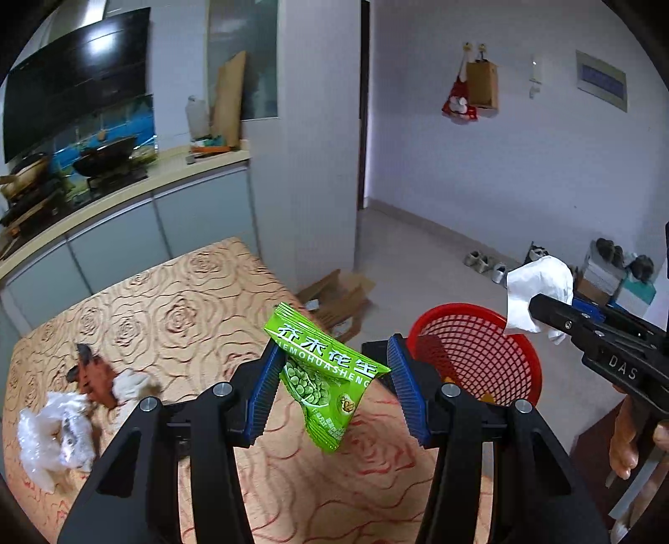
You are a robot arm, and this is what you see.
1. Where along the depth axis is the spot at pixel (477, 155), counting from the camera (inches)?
about 56.2 in
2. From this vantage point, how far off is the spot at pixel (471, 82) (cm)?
about 110.5 cm
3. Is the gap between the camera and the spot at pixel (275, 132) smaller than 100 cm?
yes
